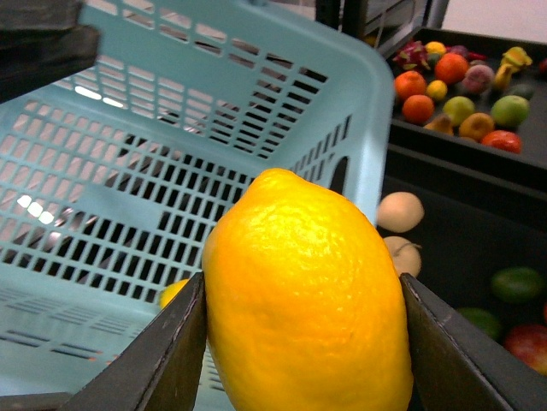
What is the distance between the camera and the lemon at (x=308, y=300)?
About 8 centimetres.
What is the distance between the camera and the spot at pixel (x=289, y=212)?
About 9 centimetres.
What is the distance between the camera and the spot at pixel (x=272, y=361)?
About 8 centimetres.
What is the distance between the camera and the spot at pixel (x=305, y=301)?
About 8 centimetres.
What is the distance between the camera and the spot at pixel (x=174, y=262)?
About 37 centimetres.
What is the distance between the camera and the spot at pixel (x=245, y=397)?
About 8 centimetres.
